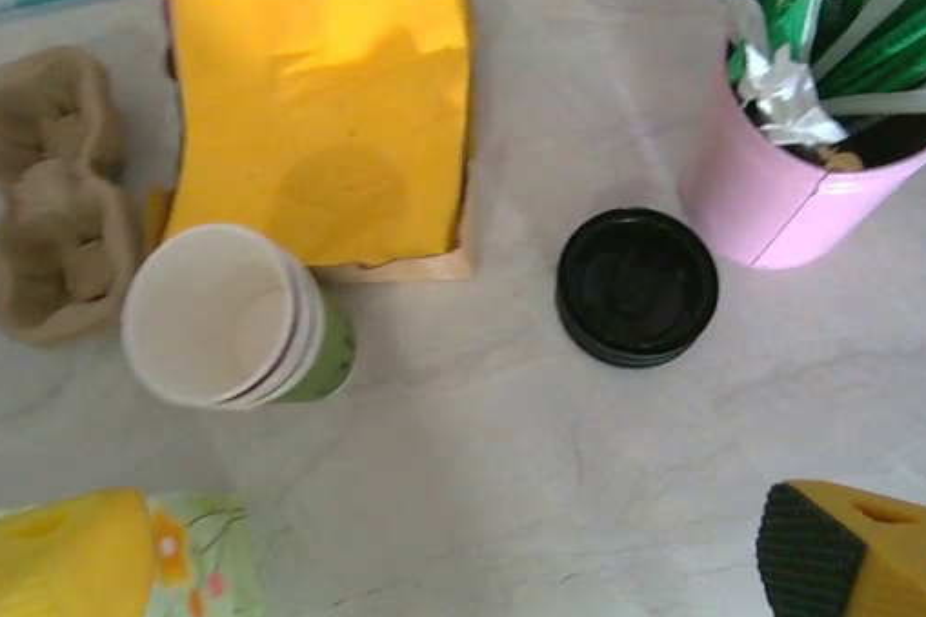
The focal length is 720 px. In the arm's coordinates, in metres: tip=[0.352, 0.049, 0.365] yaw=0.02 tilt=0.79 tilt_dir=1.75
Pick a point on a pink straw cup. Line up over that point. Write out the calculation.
Pink straw cup: pixel (792, 181)
Spot straight below the gripper: (552, 496)
Error right in the image ~ 0.116 m
Error up in the image ~ 0.129 m
Image right, in the arm's axes = (cos(yaw), sin(yaw)) = (cos(0.02), sin(0.02)) = (1.000, 0.020)
Image up, in the arm's axes = (-sin(yaw), cos(yaw)) = (-0.020, 1.000)
Move = error right * image right + error up * image up = 0.116 * (1.000, 0.020) + 0.129 * (-0.020, 1.000) = (0.113, 0.131) m
Target = tip + move = (0.352, 0.049) + (0.113, 0.131) = (0.465, 0.180) m
Distance to move = sqrt(0.113**2 + 0.131**2) = 0.173 m
Lined up already (within 0.02 m)? 0.173 >= 0.02, so no
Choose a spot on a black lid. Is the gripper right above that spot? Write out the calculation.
Black lid: pixel (637, 286)
Spot straight below the gripper: (552, 496)
Error right in the image ~ 0.057 m
Error up in the image ~ 0.116 m
Image right, in the arm's axes = (cos(yaw), sin(yaw)) = (cos(0.02), sin(0.02)) = (1.000, 0.020)
Image up, in the arm's axes = (-sin(yaw), cos(yaw)) = (-0.020, 1.000)
Move = error right * image right + error up * image up = 0.057 * (1.000, 0.020) + 0.116 * (-0.020, 1.000) = (0.055, 0.117) m
Target = tip + move = (0.352, 0.049) + (0.055, 0.117) = (0.407, 0.166) m
Distance to move = sqrt(0.055**2 + 0.117**2) = 0.129 m
Lined up (within 0.02 m)? 0.129 >= 0.02, so no
